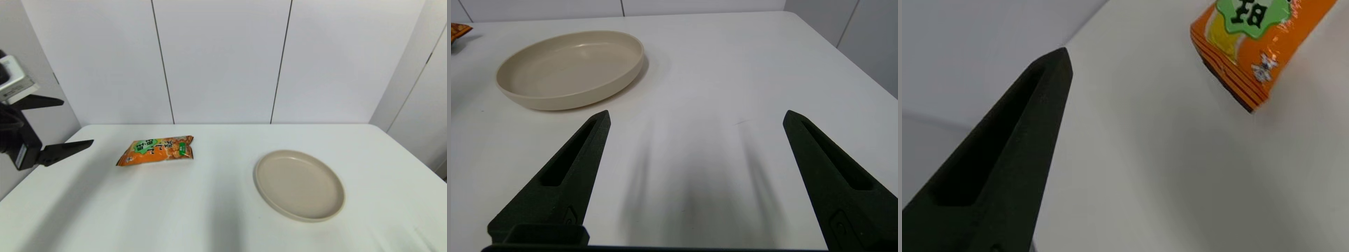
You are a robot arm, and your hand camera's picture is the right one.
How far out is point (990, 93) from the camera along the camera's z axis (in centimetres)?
56.2

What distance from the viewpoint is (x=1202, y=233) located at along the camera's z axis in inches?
15.19

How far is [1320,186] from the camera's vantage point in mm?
326

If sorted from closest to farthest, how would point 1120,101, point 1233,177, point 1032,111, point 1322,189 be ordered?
1. point 1032,111
2. point 1322,189
3. point 1233,177
4. point 1120,101

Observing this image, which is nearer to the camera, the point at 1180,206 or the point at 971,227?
the point at 971,227

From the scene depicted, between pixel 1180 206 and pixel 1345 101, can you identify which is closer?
pixel 1345 101

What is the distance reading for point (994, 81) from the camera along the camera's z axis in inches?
21.65

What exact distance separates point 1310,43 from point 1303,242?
0.526 ft

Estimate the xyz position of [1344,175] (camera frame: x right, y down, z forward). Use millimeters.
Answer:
(161, 38, 315)

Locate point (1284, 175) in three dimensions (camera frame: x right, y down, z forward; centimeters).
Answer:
(12.6, 4.0, 34.7)

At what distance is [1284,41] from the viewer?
0.338 metres

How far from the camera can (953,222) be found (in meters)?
0.077

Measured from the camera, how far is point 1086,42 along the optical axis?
0.545 metres

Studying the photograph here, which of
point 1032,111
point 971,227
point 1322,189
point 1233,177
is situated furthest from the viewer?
point 1233,177

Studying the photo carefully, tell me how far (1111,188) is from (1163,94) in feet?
0.349

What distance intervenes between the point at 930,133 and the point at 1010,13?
157 mm

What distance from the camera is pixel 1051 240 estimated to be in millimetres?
505

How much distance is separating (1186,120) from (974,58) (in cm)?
24.2

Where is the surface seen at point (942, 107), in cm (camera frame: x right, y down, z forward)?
(-19.8, -2.3, 54.6)

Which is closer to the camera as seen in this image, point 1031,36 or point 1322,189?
point 1322,189

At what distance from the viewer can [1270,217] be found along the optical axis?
348 millimetres

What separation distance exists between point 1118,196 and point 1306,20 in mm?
245

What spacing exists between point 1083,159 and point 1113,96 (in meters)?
0.074
